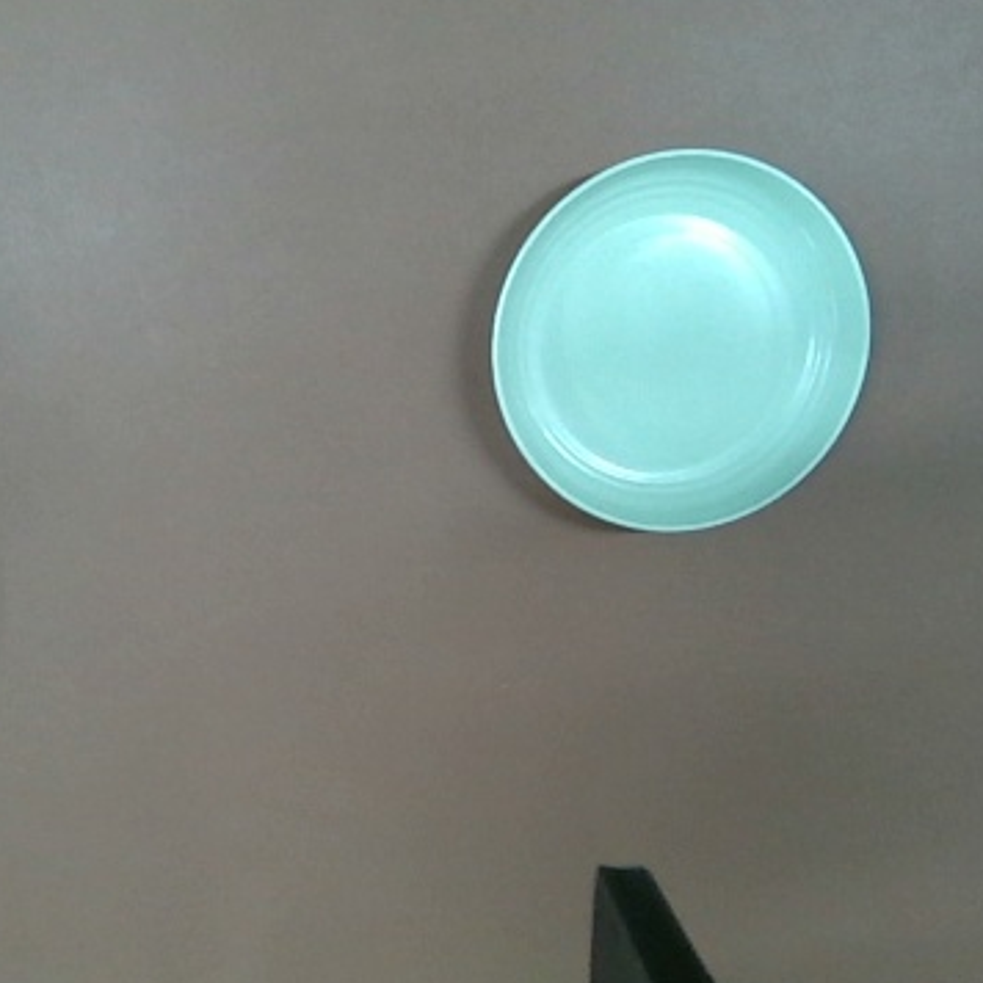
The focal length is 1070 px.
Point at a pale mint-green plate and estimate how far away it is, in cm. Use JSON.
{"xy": [680, 329], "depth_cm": 57.8}
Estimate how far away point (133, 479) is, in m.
0.602
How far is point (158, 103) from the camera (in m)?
0.557
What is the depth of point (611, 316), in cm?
57.7
